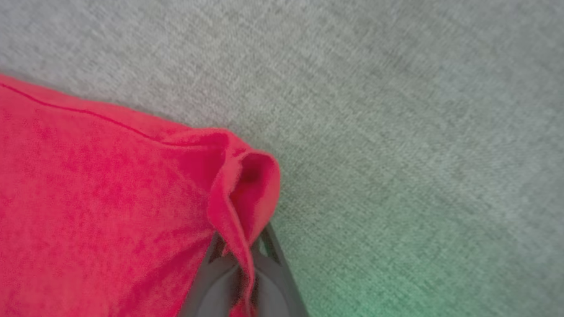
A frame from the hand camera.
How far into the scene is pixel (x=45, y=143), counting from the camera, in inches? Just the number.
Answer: 3
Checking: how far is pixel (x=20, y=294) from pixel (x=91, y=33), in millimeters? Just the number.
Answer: 87
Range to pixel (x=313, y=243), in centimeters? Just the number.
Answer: 9
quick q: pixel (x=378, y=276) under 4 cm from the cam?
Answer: no
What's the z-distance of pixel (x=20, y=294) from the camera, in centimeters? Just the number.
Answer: 8
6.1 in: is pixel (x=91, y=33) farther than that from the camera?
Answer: no
